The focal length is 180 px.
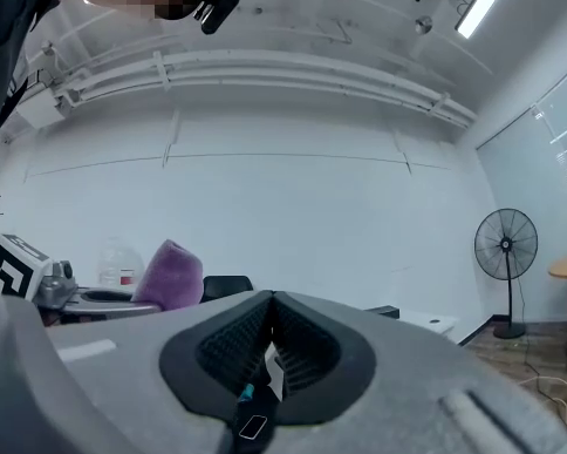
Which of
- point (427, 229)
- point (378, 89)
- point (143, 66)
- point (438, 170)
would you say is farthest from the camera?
point (438, 170)

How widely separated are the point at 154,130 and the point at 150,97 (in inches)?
24.54

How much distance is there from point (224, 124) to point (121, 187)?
1132mm

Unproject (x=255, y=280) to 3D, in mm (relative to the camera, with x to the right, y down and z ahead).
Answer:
(-191, 383, 1229)

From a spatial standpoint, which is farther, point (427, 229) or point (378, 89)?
point (427, 229)

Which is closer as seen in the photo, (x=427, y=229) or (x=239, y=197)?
(x=239, y=197)

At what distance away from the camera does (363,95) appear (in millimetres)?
1373

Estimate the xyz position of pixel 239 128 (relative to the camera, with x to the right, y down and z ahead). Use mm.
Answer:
(-412, -925, 1484)

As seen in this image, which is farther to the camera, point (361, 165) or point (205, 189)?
point (361, 165)

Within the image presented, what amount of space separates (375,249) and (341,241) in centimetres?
31.6

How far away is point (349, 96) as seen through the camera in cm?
179.2

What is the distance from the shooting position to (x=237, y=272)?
1.22 m

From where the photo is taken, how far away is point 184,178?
1310 millimetres

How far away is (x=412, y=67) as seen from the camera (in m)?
1.45

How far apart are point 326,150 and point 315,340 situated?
5.568 feet

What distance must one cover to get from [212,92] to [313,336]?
2.29 metres

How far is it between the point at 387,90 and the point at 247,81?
1352 millimetres

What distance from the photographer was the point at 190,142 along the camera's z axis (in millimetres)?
1388

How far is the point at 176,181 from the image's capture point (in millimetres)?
1296

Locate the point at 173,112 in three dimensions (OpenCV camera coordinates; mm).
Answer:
(-1152, -1186, 1434)

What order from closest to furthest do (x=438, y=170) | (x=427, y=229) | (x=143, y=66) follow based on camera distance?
(x=143, y=66)
(x=427, y=229)
(x=438, y=170)

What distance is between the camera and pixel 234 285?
3.700ft

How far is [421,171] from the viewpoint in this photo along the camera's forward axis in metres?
1.66
